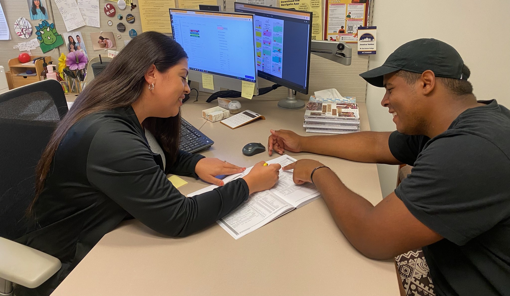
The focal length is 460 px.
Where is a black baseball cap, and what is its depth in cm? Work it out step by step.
Pixel: (419, 60)
Opposite edges: (359, 74), (461, 57)
Apparent size = √((461 − 359)² + (74 − 57)²) = 103 px
True size ≈ 29.4 cm
Depth = focal length × true size ÷ apparent size = 460 × 29.4 ÷ 103 = 131.3 cm
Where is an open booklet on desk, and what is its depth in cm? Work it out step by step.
Pixel: (265, 201)
Opposite edges: (217, 222), (312, 183)
Apparent size = √((312 − 217)² + (222 − 183)²) = 103 px
True size ≈ 32.5 cm
Depth = focal length × true size ÷ apparent size = 460 × 32.5 ÷ 103 = 145.1 cm
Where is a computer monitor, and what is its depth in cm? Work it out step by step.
Pixel: (217, 46)
Opposite edges: (171, 8), (257, 88)
Apparent size = √((257 − 171)² + (88 − 8)²) = 117 px
True size ≈ 54.7 cm
Depth = focal length × true size ÷ apparent size = 460 × 54.7 ÷ 117 = 215.1 cm
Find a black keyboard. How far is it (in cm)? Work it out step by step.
Pixel: (192, 138)
Opposite edges: (180, 128), (206, 147)
Apparent size = √((206 − 180)² + (147 − 128)²) = 32 px
True size ≈ 13.1 cm
Depth = focal length × true size ÷ apparent size = 460 × 13.1 ÷ 32 = 188.3 cm
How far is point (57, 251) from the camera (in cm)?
142.5
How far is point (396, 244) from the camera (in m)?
1.21
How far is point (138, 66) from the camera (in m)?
1.42
